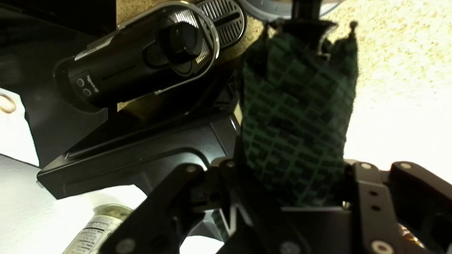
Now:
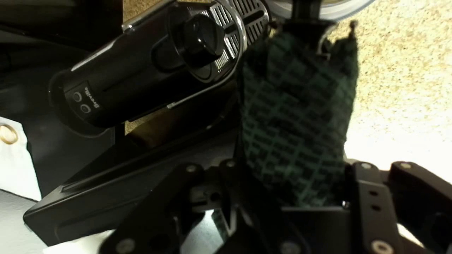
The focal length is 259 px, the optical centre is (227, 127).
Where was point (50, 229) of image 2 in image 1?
[59, 186]
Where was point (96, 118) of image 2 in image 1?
[95, 99]
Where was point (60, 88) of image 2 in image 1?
[64, 72]
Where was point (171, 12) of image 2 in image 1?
[159, 18]
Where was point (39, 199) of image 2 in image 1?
[36, 163]
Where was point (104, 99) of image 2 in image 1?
[103, 86]
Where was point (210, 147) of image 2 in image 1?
[185, 130]
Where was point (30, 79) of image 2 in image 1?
[27, 53]
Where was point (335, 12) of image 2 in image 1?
hidden
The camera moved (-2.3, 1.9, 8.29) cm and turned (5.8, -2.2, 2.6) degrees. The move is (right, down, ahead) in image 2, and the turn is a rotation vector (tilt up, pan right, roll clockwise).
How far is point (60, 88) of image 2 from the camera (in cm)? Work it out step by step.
Same point in image 1: (64, 72)
Lens distortion: small
With the camera's turn undone = (64, 72) rotated by (-5.8, 2.2, -2.6) degrees = (78, 107)
Parallax in y = 107 − 88 = 19 px
Pixels from centre = 107 − 127 = -20 px
Depth = (focal length × move down − pixels from centre × move ahead) / parallax = (259 × 1.9 − (-20) × 8.29) / 19 = (492.1 − (-165.8)) / 19 = 657.9 / 19 = 34.6 cm
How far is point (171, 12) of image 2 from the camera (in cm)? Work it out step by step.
Same point in image 1: (159, 18)
Lens distortion: small
With the camera's turn undone = (159, 18) rotated by (-5.8, 2.2, -2.6) degrees = (168, 51)
Parallax in y = 51 − 12 = 39 px
Pixels from centre = 51 − 127 = -76 px
Depth = (focal length × move down − pixels from centre × move ahead) / parallax = (259 × 1.9 − (-76) × 8.29) / 39 = (492.1 − (-630.04)) / 39 = 1122.14 / 39 = 28.8 cm
